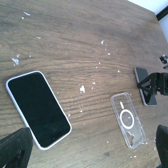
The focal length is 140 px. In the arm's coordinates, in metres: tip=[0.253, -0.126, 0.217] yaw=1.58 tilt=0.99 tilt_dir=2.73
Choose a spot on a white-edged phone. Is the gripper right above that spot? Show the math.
White-edged phone: pixel (38, 109)
Spot straight below the gripper: (37, 143)
Offset right in the picture ≈ -0.006 m
Offset up in the picture ≈ 0.063 m
Picture right, in the arm's axes = (cos(yaw), sin(yaw)) = (cos(1.58), sin(1.58)) = (-0.009, 1.000)
Picture up, in the arm's axes = (-sin(yaw), cos(yaw)) = (-1.000, -0.009)
Move = offset right × picture right + offset up × picture up = -0.006 × (-0.009, 1.000) + 0.063 × (-1.000, -0.009) = (-0.063, -0.007) m
Target = tip + move = (0.253, -0.126) + (-0.063, -0.007) = (0.190, -0.133) m
Length of the move = √((-0.063)² + (-0.007)²) = 0.063 m
Lined up (within 0.02 m)? 0.063 ≥ 0.02, so no
